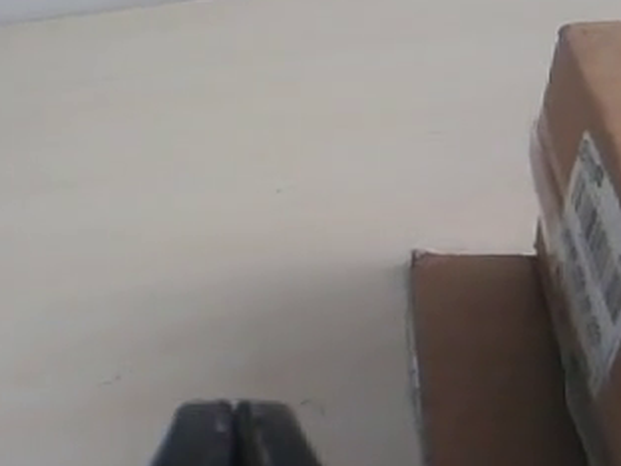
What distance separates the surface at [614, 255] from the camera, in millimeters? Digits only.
286

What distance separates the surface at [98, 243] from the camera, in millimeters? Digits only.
441

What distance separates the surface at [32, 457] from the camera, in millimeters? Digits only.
343

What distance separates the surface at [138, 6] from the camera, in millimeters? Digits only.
644

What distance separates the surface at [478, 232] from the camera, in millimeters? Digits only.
437

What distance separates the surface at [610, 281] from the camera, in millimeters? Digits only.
288

